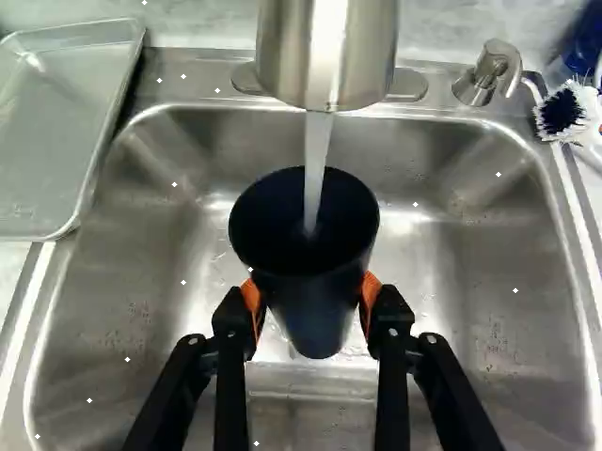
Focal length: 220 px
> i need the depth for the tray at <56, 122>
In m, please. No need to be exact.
Depth: 0.27 meters.
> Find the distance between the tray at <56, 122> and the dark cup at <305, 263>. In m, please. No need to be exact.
They're about 0.37 meters apart.
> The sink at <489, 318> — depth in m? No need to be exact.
Roughly 0.33 meters.
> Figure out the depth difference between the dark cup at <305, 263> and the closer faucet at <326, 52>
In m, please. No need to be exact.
0.11 meters.
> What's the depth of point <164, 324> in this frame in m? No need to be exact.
About 0.35 meters.
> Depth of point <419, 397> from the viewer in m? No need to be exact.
That's 0.35 meters.
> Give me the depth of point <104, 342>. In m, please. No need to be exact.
It's 0.26 meters away.
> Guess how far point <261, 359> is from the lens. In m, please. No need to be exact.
Looks like 0.39 meters.
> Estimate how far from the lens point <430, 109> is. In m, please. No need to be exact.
Looks like 0.29 meters.
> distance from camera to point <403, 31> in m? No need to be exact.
It's 0.30 meters away.
